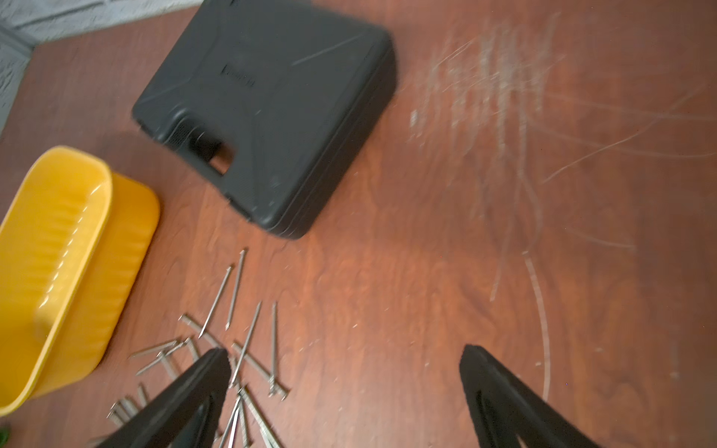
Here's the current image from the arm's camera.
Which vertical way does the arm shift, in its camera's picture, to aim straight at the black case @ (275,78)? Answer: Up.
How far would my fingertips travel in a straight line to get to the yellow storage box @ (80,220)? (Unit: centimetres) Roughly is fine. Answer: 44 cm.
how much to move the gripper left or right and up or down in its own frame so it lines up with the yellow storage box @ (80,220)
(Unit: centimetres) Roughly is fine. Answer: Left: 37 cm / down: 7 cm.
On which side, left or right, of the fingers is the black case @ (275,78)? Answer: Left.
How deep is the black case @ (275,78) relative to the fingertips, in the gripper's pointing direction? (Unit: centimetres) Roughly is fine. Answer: 19 cm.
